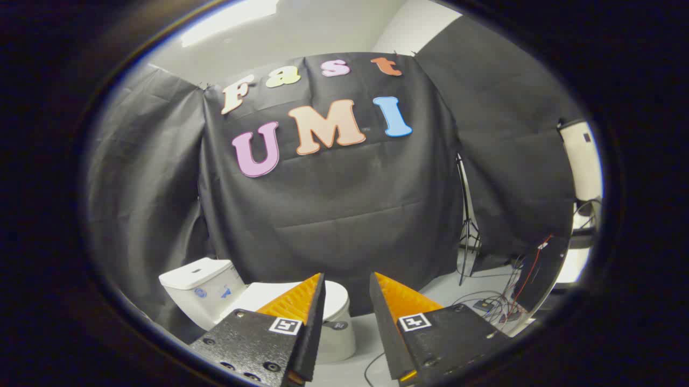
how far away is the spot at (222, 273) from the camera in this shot 0.445 m.
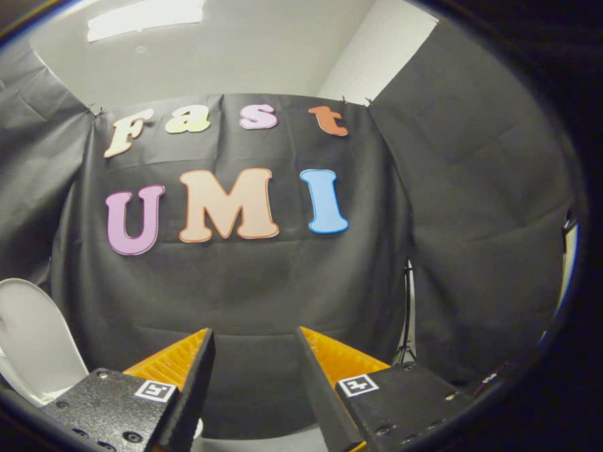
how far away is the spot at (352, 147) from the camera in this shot 1.066 m.
